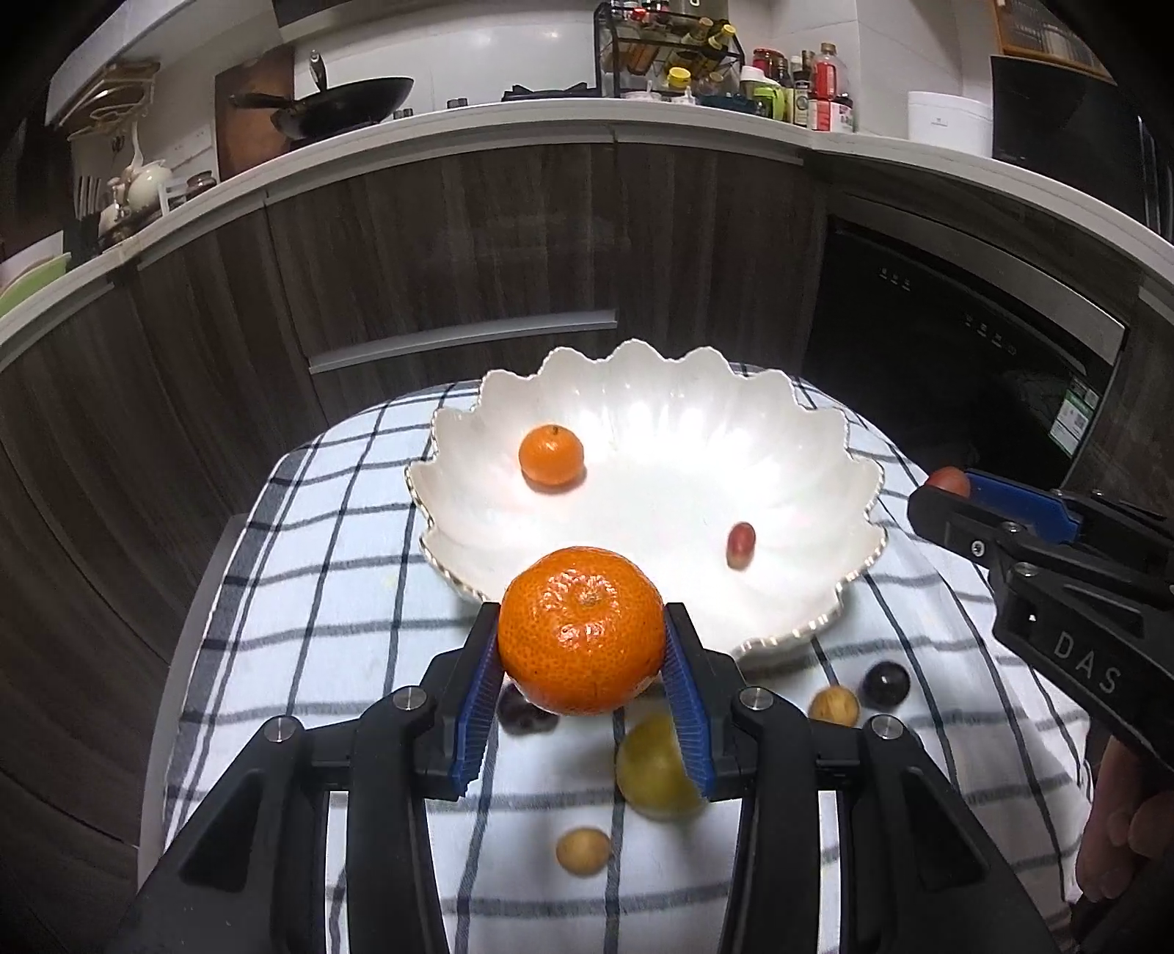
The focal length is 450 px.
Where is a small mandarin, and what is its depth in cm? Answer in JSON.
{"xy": [551, 456], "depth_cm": 30.3}
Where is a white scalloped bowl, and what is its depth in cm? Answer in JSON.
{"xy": [771, 588], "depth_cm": 24.2}
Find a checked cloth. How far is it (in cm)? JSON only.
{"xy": [331, 514], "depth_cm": 31.0}
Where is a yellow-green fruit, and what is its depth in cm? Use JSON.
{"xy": [654, 771], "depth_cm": 14.8}
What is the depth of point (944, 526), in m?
0.112
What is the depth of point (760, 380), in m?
0.324
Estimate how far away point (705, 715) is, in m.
0.072
